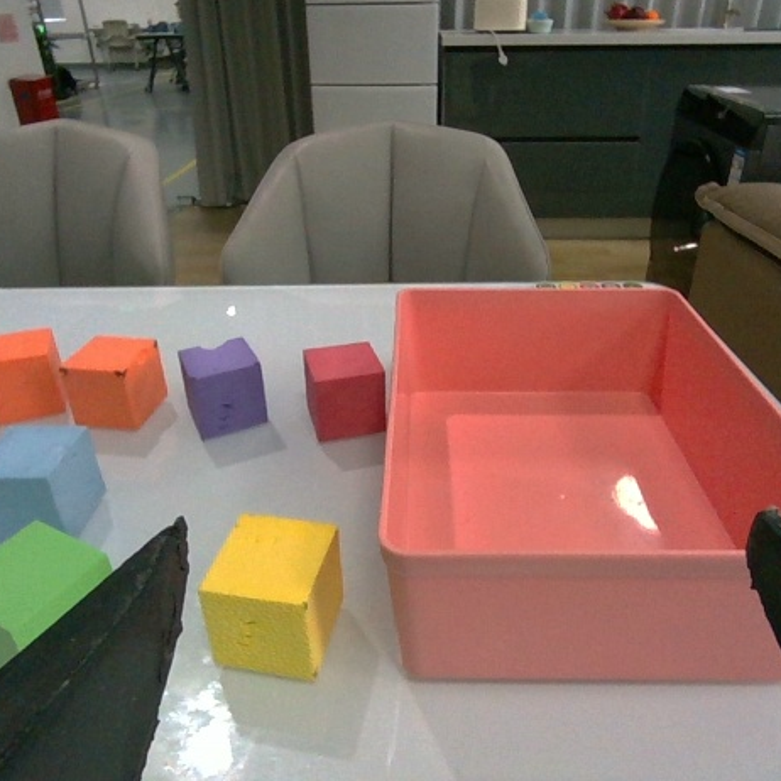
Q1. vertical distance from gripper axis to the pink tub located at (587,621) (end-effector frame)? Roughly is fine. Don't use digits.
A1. Down two hundred three millimetres

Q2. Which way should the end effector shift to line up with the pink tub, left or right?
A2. Right

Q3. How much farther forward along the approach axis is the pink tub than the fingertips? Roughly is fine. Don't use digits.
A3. One hundred fifty-seven millimetres

